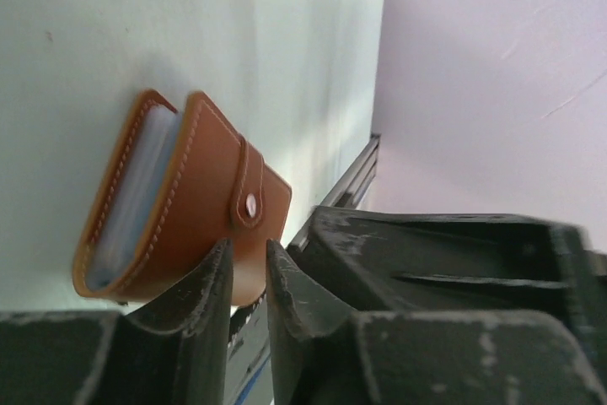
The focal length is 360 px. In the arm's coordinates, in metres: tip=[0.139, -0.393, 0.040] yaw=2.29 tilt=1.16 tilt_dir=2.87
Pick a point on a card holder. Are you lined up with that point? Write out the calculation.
Card holder: at (190, 190)
Going straight down, the gripper lands at: (247, 246)
Gap right in the image ~ -0.026 m
Gap up in the image ~ 0.031 m
Image right, in the arm's axes = (cos(yaw), sin(yaw)) = (cos(2.29), sin(2.29)) = (-0.659, 0.752)
Image up, in the arm's axes = (-sin(yaw), cos(yaw)) = (-0.752, -0.659)
Move = gap right * image right + gap up * image up = -0.026 * (-0.659, 0.752) + 0.031 * (-0.752, -0.659) = (-0.006, -0.040) m
Goal = tip + move = (0.139, -0.393) + (-0.006, -0.040) = (0.133, -0.433) m
Length of the move = sqrt((-0.006)**2 + (-0.040)**2) = 0.040 m
Lined up (within 0.02 m)? 0.040 >= 0.02, so no
